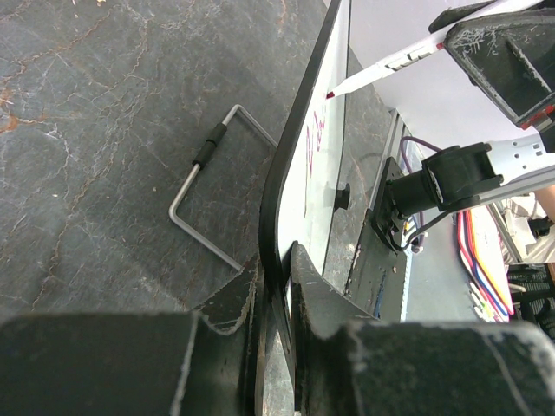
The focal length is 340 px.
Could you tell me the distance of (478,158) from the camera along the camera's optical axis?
454 millimetres

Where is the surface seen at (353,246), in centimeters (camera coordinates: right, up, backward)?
(8.9, -4.8, -42.9)

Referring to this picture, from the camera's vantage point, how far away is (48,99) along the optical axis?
205mm

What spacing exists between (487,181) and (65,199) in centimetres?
47.7

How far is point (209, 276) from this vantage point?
25.1 cm

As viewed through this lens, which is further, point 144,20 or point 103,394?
point 144,20

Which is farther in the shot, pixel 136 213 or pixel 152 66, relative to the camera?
pixel 152 66

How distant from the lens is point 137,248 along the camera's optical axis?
0.712 ft

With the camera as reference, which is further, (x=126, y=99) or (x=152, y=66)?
(x=152, y=66)

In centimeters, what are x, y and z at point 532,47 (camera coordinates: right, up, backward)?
(14.1, 9.1, -18.9)

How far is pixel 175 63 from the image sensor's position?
0.971 ft

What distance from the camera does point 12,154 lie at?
18.1 centimetres

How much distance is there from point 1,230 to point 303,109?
6.30 inches

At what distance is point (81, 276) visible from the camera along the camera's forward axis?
0.615 feet

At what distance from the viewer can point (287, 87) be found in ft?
1.415

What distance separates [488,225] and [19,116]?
3.660 ft

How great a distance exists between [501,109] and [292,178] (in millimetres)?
172
